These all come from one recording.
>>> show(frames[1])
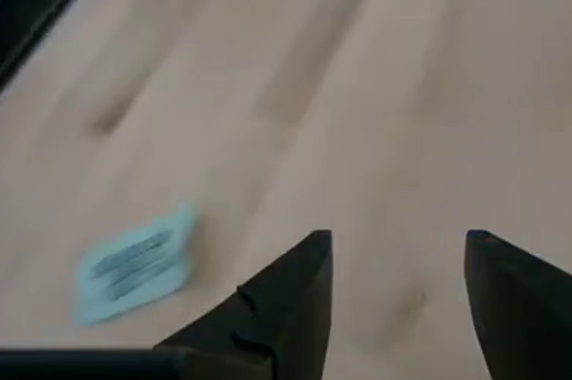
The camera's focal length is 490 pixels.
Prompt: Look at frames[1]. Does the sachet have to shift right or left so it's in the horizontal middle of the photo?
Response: right

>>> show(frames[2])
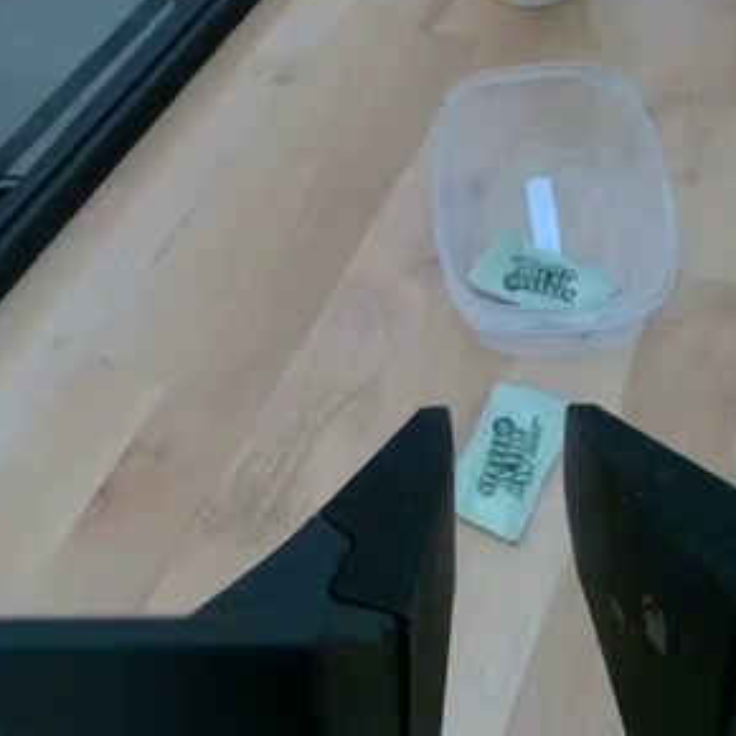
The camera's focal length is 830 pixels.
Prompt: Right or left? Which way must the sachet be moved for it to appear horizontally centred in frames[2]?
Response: left

